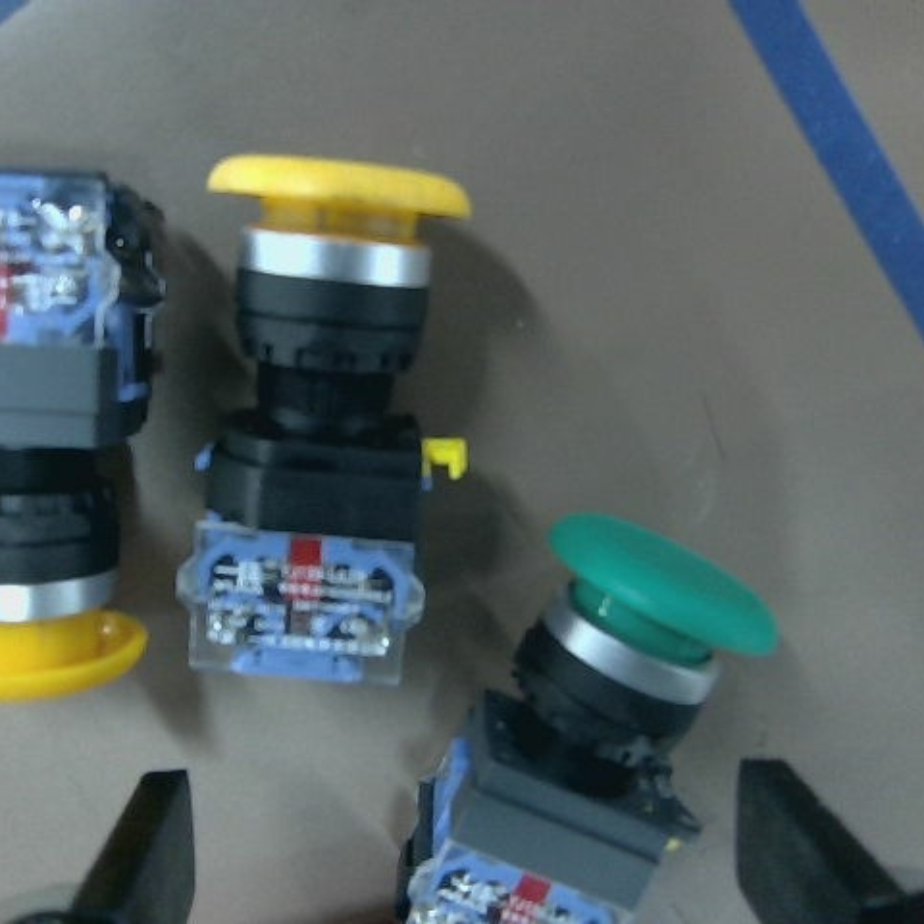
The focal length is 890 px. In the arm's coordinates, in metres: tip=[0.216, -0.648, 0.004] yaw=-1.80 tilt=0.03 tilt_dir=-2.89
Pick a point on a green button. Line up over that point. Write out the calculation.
Green button: pixel (641, 588)
Going straight down, the gripper lands at: (457, 785)
Offset right in the picture: about 0.025 m
Offset up in the picture: about 0.043 m
Picture right, in the arm's axes = (cos(yaw), sin(yaw)) = (cos(-1.80), sin(-1.80)) = (-0.227, -0.974)
Picture up, in the arm's axes = (-sin(yaw), cos(yaw)) = (0.974, -0.227)
Move = offset right * picture right + offset up * picture up = 0.025 * (-0.227, -0.974) + 0.043 * (0.974, -0.227) = (0.036, -0.034) m
New position = tip + move = (0.216, -0.648) + (0.036, -0.034) = (0.252, -0.682) m
Distance to move = sqrt(0.036^2 + (-0.034)^2) = 0.050 m
Already lined up (within 0.02 m)? 0.050 >= 0.02, so no
